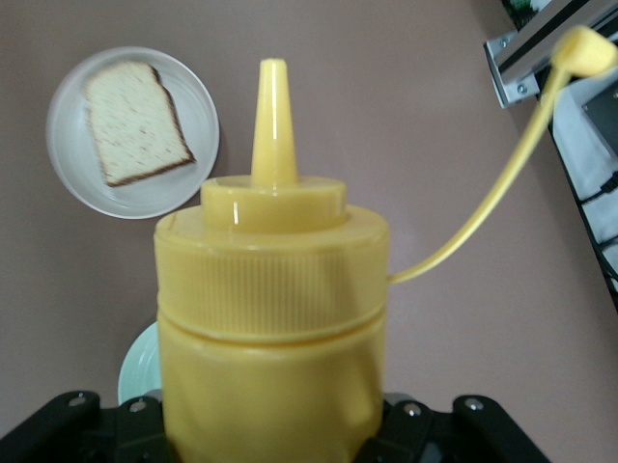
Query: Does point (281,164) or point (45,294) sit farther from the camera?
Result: Point (45,294), I'd say.
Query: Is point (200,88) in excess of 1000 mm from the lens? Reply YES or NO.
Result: NO.
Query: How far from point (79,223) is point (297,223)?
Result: It comes to 475 mm.
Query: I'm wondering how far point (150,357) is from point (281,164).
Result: Just about 437 mm.
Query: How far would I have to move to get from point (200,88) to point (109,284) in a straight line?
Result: Looks like 263 mm.
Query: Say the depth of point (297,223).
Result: Maybe 79 mm.
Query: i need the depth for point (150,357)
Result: 446 mm, roughly.
